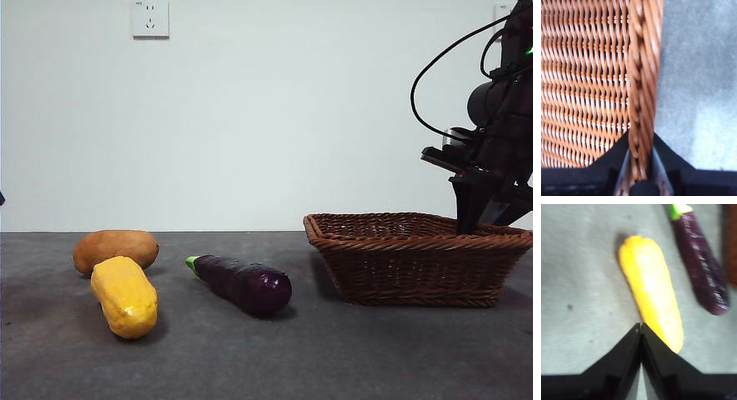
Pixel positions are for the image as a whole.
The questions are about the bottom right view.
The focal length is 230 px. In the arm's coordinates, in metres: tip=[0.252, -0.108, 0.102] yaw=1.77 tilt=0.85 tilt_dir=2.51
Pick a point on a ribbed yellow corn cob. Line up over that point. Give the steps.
Ribbed yellow corn cob: pixel (650, 291)
Spot straight below the gripper: (573, 329)
Gap right in the picture: about 0.064 m
Gap up in the picture: about 0.036 m
Picture right, in the arm's axes = (cos(yaw), sin(yaw)) = (cos(1.77), sin(1.77)) = (-0.198, 0.980)
Picture up, in the arm's axes = (-sin(yaw), cos(yaw)) = (-0.980, -0.198)
Move = gap right * picture right + gap up * picture up = 0.064 * (-0.198, 0.980) + 0.036 * (-0.980, -0.198) = (-0.048, 0.056) m
Goal = tip + move = (0.252, -0.108) + (-0.048, 0.056) = (0.204, -0.052) m
Distance to move = sqrt((-0.048)^2 + 0.056^2) = 0.074 m
Lined up already (within 0.02 m)? 0.074 >= 0.02, so no
